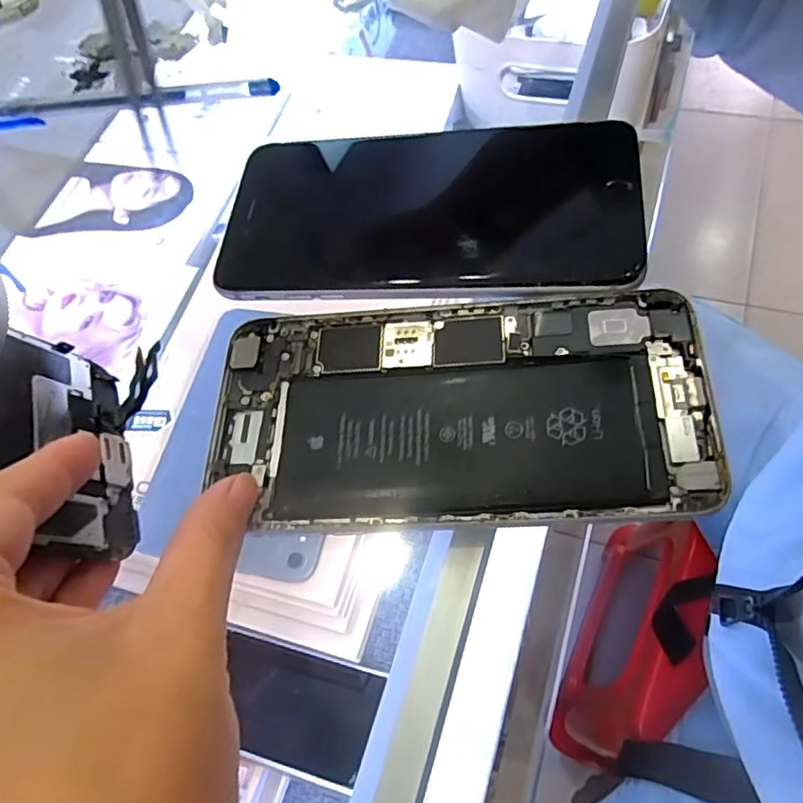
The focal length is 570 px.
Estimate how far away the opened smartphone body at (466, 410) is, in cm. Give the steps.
Opposite edges: (212, 423), (713, 403)
Real size ~ 16.0 cm
Size in the image = sqrt((713 - 212)**2 + (423 - 403)**2) = 501 px
Distance from the camera = focal length * real size / size in the image = 570 * 16.0 / 501 = 18.2 cm
